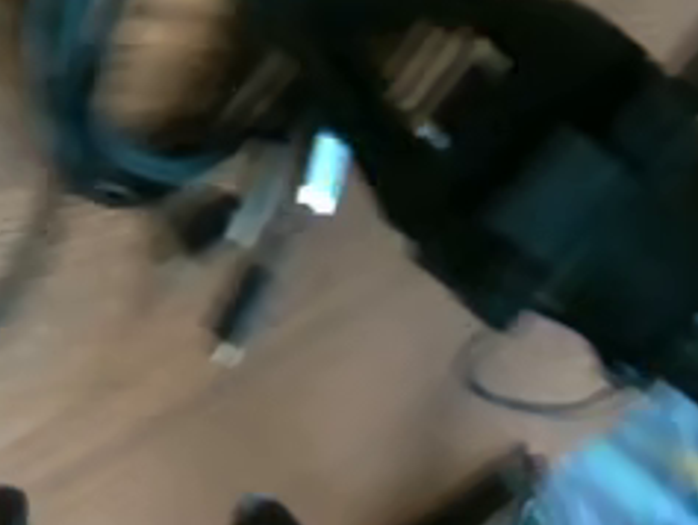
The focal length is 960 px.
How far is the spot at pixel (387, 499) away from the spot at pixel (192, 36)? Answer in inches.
Roughly 13.7 in.

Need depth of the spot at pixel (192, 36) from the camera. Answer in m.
Roughly 0.254 m.

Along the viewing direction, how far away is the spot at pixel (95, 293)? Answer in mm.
Around 275 mm.

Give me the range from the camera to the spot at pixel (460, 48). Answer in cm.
23.8 cm from the camera.

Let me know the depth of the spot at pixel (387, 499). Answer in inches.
Somewhere near 21.3 in.

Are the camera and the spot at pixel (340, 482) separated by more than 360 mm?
yes

